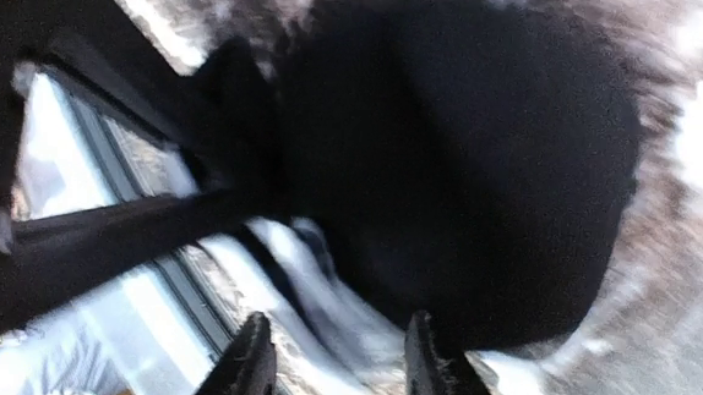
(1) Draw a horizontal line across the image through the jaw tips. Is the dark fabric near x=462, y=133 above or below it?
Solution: The dark fabric near x=462, y=133 appears above the jaw tips in the image.
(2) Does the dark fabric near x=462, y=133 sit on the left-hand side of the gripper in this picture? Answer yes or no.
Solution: no
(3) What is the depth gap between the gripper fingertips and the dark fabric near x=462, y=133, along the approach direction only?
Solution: That'd be 0.6 cm.
